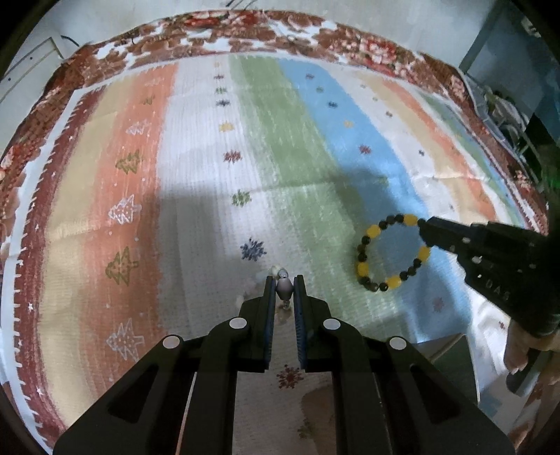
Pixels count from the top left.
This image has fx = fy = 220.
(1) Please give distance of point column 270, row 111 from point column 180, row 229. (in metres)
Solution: Around 0.221 m
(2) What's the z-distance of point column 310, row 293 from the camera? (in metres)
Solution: Around 0.186 m
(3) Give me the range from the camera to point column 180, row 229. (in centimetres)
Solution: Around 18.9 cm
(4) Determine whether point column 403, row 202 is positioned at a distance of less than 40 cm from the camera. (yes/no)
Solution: Yes
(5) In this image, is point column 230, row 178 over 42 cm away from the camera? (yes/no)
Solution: No
